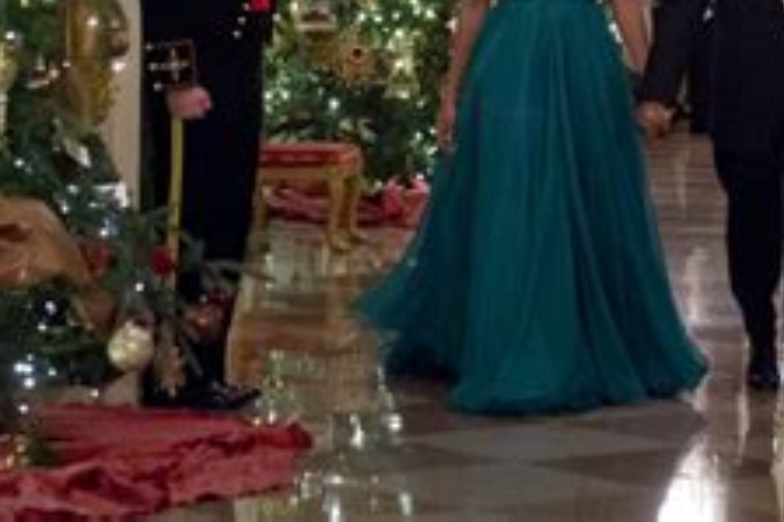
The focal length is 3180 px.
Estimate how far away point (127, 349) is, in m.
7.166
